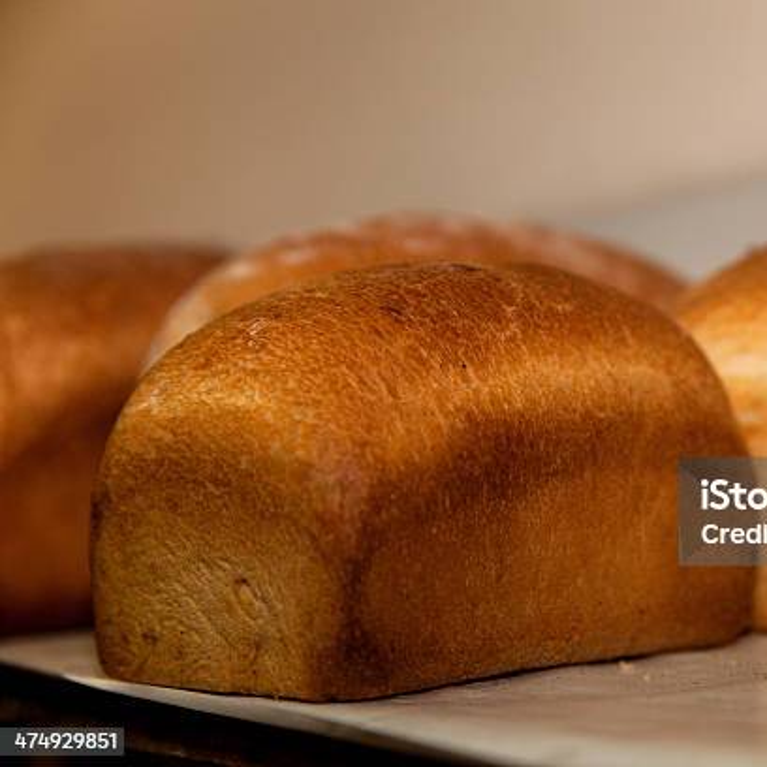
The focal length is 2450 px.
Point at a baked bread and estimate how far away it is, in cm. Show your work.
Location: (408, 491)
Edge pixels: (93, 542), (735, 440)
Apparent size = sqrt((735 - 93)^2 + (542 - 440)^2) = 650 px
Actual size ≈ 22.0 cm
Depth = focal length * actual size / apparent size = 2450 * 22.0 / 650 = 82.9 cm
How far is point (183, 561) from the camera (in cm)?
82.2
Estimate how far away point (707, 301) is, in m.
1.000
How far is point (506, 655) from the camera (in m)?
0.842
